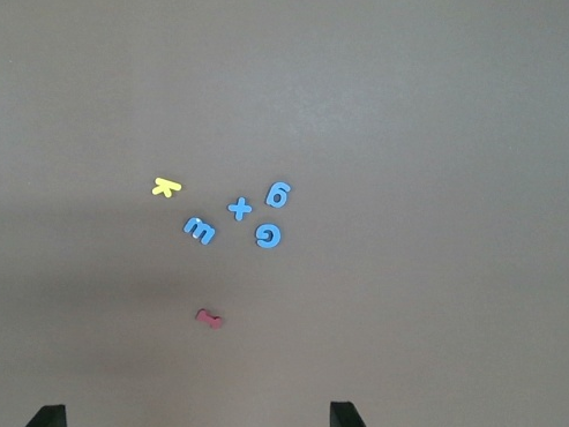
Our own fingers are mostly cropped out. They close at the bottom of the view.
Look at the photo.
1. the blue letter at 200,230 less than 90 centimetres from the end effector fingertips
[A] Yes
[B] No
[A]
